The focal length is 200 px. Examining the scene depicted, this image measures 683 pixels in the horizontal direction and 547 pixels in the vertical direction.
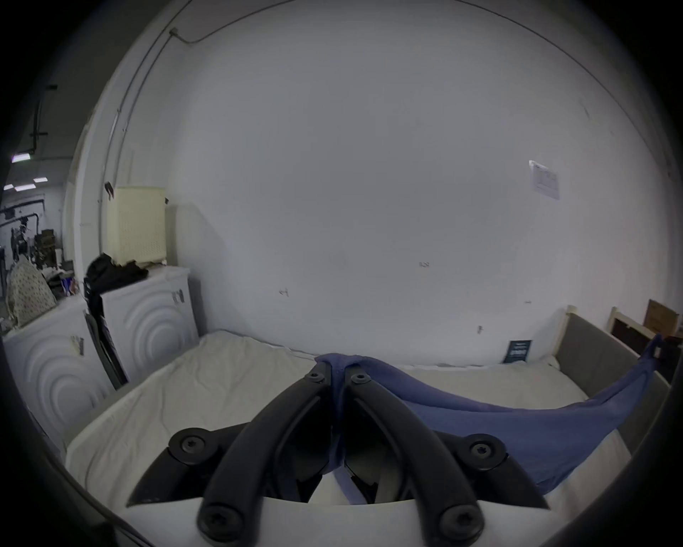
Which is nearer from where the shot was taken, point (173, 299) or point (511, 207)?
point (511, 207)

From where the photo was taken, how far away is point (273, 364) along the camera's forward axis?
0.79 meters

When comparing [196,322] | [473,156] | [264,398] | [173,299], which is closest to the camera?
[264,398]

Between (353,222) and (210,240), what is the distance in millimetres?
832

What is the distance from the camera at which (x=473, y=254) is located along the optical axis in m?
0.76

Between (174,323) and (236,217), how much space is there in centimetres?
69.0

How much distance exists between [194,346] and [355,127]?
127.5 centimetres

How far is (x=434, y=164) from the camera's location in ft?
2.35

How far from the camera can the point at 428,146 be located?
70.3 cm

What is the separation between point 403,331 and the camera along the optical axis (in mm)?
888

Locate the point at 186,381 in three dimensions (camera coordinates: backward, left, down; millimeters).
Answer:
(-562, 607, 418)

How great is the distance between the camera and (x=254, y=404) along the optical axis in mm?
556

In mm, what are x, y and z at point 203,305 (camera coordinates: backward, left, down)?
(-1126, 914, 205)

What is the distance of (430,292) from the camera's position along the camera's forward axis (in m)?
0.83

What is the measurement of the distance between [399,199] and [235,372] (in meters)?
0.98

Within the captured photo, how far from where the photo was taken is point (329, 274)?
35.62 inches

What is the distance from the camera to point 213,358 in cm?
74.6

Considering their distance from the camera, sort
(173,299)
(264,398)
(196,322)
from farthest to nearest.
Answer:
(196,322)
(173,299)
(264,398)

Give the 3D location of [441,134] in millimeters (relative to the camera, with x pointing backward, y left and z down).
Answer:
(-677, -433, -611)

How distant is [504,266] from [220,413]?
1269mm

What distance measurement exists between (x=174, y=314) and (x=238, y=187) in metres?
0.78

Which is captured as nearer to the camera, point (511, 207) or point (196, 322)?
point (511, 207)

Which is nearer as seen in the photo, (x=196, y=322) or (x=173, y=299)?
(x=173, y=299)
